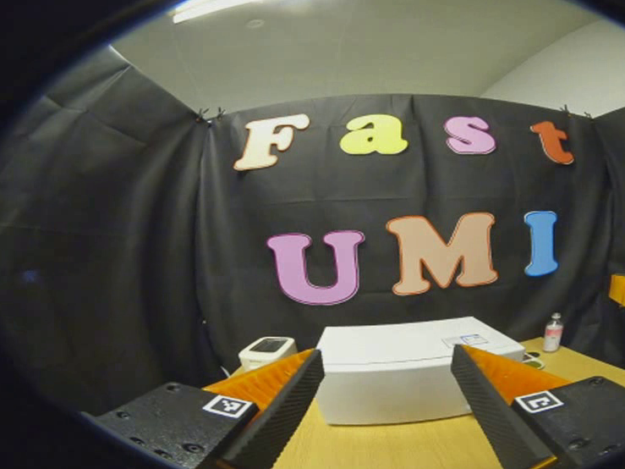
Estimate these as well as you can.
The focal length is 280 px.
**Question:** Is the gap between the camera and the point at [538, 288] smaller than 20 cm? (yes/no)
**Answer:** no

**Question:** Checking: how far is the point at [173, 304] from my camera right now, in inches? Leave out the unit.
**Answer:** 31.1

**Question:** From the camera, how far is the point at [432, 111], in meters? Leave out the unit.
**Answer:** 0.725

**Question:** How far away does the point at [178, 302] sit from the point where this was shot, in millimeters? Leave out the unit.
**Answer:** 807

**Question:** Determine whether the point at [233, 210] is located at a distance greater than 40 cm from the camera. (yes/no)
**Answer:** yes

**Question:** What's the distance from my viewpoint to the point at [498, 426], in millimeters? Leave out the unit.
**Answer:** 48

